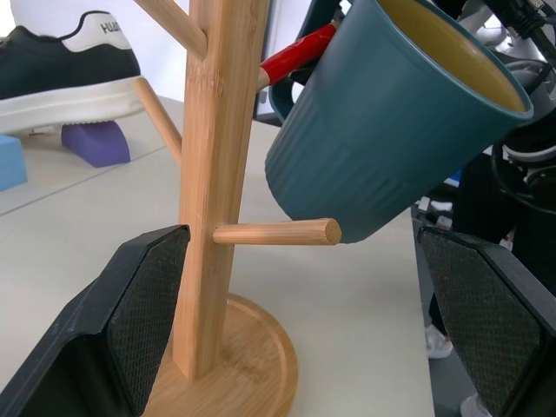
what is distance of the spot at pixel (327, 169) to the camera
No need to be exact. 6 inches.
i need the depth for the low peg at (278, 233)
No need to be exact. 5 inches.
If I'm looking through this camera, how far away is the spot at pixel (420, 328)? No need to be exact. 11 inches.
